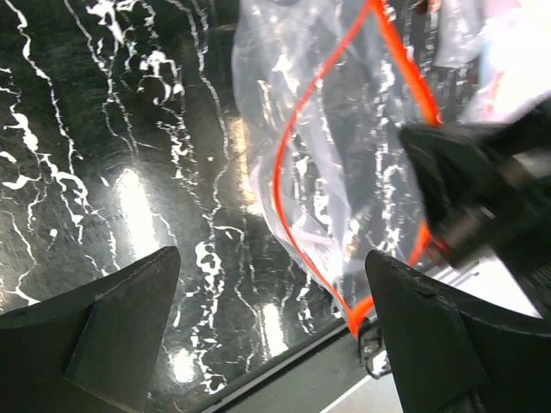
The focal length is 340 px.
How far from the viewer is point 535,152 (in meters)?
0.124

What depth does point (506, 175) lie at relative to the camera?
131mm

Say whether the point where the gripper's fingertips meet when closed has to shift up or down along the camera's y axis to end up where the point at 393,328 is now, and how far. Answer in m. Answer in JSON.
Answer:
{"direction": "down", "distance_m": 0.022}

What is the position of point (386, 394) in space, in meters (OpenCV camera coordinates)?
(0.224, 0.376, 0.675)

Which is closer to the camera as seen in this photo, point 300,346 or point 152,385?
point 152,385

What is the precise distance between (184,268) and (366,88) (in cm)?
32.8

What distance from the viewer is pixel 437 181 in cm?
19.9

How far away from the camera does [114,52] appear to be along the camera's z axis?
27.7cm

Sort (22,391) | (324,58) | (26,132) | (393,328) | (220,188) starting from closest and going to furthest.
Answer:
(22,391), (393,328), (26,132), (220,188), (324,58)

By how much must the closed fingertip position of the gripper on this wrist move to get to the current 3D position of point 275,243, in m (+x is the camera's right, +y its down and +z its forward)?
(0.000, 0.024, 0.273)

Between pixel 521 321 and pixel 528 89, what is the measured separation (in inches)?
28.46

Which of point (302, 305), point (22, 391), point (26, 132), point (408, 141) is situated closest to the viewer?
point (22, 391)

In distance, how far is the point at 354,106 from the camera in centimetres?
44.4

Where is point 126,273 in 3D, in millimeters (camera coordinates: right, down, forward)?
(-48, 20, 107)

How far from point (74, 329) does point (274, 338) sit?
1.374ft

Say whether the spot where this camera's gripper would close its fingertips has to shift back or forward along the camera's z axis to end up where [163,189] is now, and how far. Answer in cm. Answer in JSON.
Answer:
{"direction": "forward", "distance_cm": 17.8}

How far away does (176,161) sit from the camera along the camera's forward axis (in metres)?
0.328

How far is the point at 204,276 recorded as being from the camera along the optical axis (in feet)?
1.231

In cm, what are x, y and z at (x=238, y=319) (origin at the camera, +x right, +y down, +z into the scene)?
(-4.8, 13.7, 41.7)

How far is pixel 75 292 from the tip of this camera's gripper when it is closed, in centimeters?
8.0

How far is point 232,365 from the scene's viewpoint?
427mm

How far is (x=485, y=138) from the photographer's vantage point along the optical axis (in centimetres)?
15.7

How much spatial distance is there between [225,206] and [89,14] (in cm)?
20.6

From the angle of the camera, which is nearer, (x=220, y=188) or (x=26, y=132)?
(x=26, y=132)

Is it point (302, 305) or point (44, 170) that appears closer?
point (44, 170)

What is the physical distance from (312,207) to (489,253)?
0.301 m
